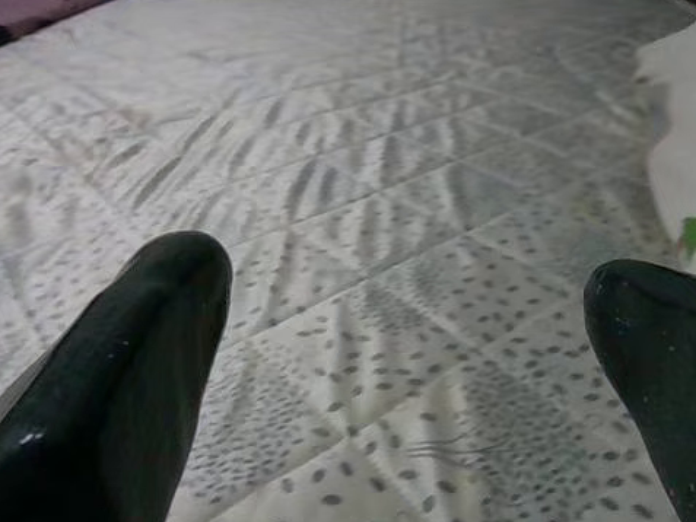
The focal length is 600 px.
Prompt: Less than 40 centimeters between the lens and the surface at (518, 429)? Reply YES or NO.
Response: YES

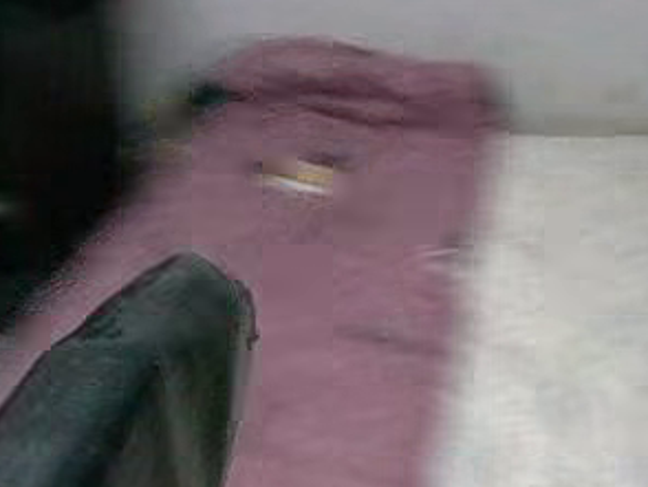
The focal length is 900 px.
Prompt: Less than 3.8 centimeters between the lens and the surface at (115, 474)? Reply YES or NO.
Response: NO

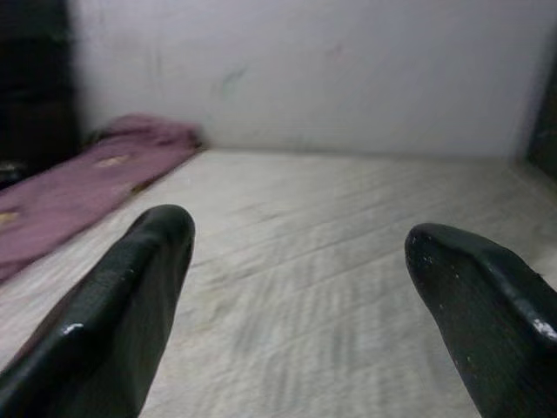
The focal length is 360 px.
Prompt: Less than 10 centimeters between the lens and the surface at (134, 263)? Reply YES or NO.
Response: YES

